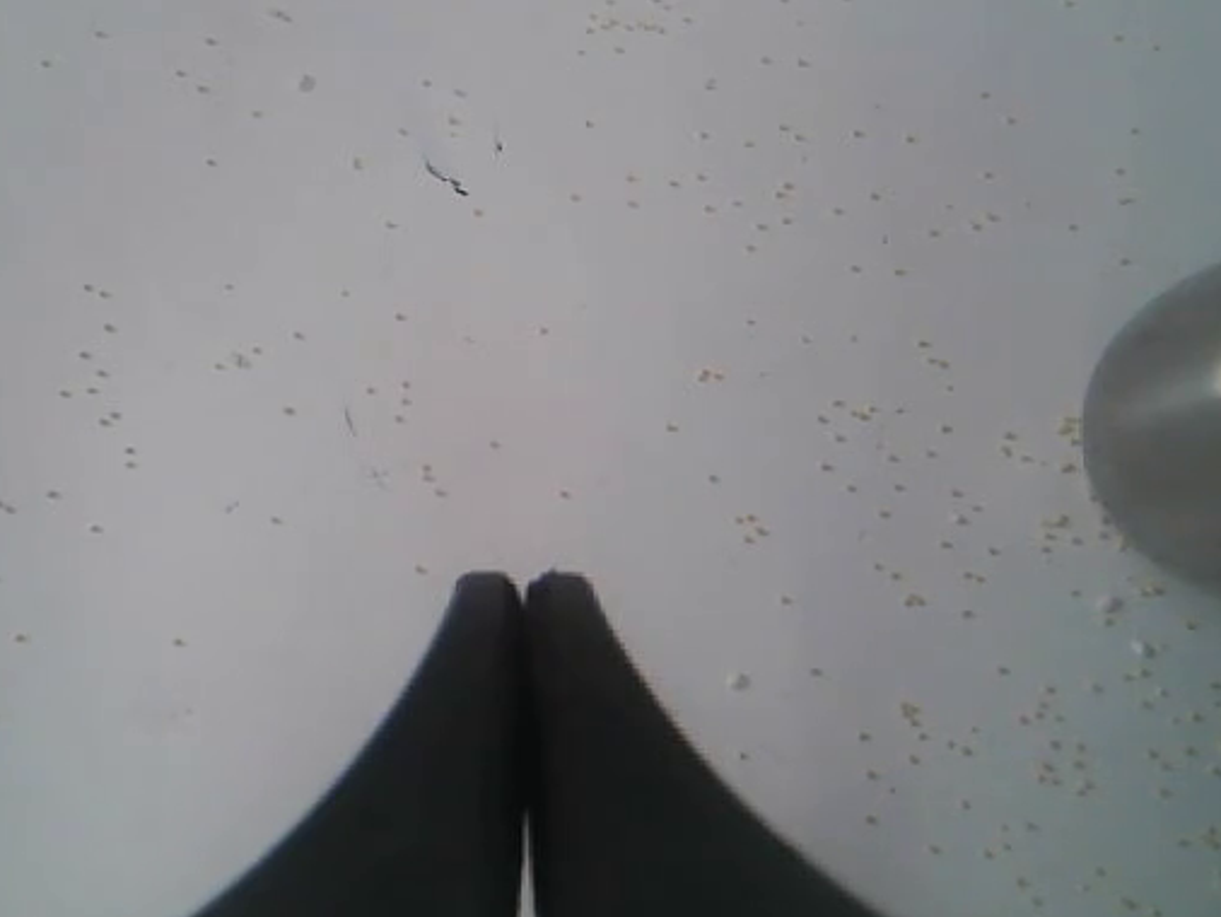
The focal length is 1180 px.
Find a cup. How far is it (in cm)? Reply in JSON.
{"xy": [1186, 425], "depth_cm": 23.4}
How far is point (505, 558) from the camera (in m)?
0.29
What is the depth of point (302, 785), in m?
0.28
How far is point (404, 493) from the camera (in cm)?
29.5
